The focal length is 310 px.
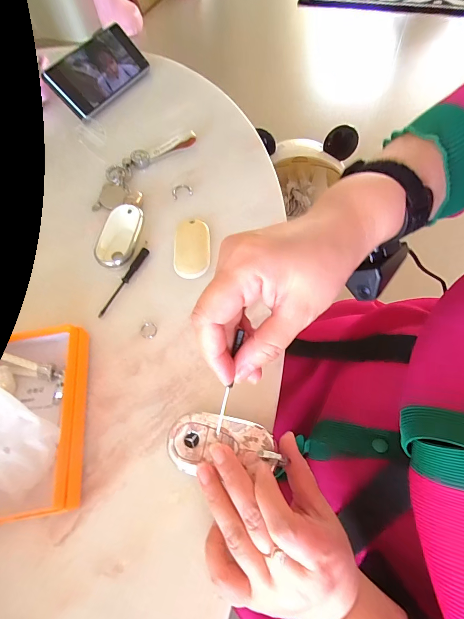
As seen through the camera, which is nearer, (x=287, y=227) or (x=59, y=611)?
(x=287, y=227)

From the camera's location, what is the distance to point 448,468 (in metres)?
0.181

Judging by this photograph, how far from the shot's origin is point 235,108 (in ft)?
1.505

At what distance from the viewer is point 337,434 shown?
1.037 ft

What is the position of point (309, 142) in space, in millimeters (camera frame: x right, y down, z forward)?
(164, -355, 654)

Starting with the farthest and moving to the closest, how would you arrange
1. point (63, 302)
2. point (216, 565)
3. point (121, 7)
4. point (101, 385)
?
1. point (121, 7)
2. point (63, 302)
3. point (101, 385)
4. point (216, 565)

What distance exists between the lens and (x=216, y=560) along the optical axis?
0.203m

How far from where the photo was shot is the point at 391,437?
11.44 inches

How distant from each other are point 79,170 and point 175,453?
38.3 centimetres

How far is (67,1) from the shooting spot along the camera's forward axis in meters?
1.896

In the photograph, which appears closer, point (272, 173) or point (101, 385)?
point (101, 385)

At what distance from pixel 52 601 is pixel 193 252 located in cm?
30.1

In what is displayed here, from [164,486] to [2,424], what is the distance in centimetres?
13.2

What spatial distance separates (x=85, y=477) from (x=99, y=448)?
0.022 metres

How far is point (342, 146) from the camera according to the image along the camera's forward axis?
64.1 centimetres

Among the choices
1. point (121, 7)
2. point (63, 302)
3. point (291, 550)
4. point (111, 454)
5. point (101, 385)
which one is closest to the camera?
point (291, 550)

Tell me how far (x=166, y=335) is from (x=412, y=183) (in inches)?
9.27

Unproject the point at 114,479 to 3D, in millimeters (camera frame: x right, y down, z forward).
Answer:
(-93, 134, 242)

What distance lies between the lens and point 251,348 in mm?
180

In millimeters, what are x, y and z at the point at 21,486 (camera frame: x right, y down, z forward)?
(-156, 131, 227)

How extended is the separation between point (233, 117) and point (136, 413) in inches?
16.83

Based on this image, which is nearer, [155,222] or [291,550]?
[291,550]

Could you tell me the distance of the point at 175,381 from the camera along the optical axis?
0.905 ft
